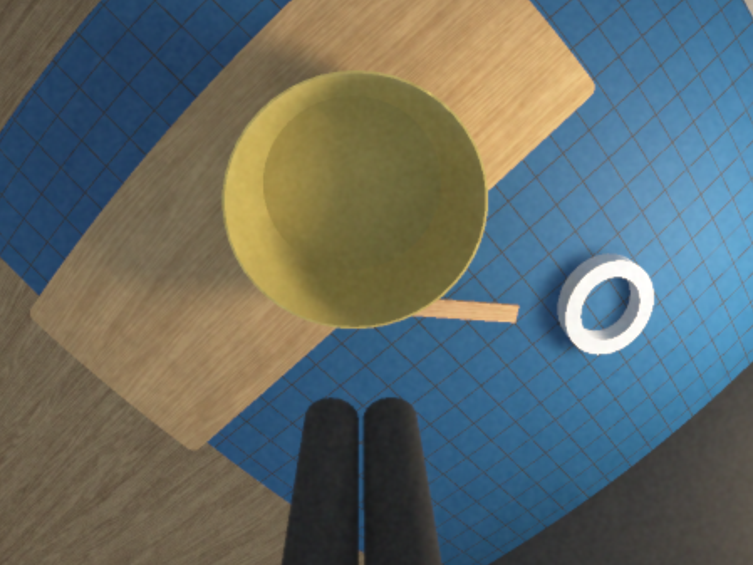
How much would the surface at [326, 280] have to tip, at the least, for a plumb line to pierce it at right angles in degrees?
66 deg
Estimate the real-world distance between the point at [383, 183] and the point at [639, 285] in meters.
0.302 metres
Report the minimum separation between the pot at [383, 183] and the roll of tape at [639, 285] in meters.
0.151 metres
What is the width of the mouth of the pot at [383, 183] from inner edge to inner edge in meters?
0.208 metres
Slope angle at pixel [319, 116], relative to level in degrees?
0 deg
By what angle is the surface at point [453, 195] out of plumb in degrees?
24 deg
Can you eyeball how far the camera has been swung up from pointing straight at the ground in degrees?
22 deg
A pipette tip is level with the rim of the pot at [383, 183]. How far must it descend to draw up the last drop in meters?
0.085 metres
